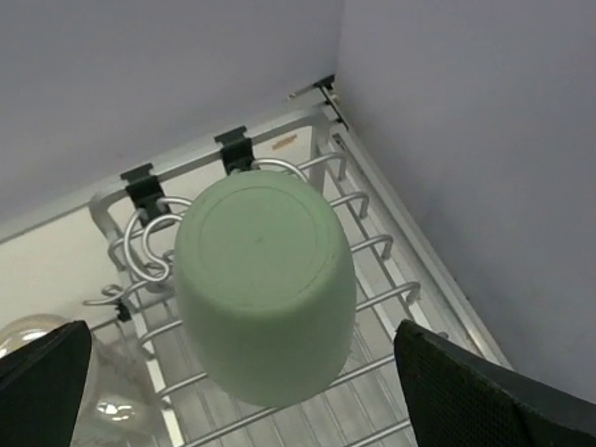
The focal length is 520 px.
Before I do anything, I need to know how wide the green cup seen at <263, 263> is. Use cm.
approximately 6 centimetres
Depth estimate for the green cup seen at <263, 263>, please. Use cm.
approximately 16 centimetres
